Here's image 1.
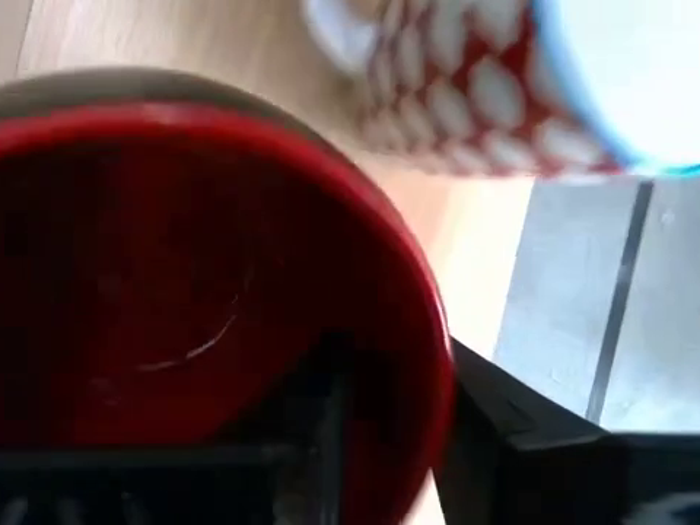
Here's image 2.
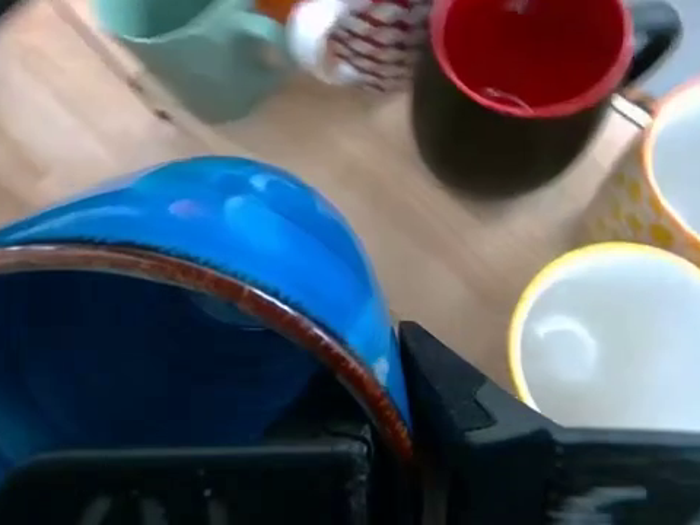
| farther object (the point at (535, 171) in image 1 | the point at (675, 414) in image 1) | The point at (675, 414) in image 1 |
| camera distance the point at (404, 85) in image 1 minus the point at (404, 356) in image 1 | 48 mm |
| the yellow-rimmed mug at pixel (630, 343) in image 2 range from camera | 212 mm |
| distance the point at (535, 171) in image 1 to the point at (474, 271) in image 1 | 94 mm |
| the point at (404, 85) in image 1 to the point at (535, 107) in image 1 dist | 44 mm |
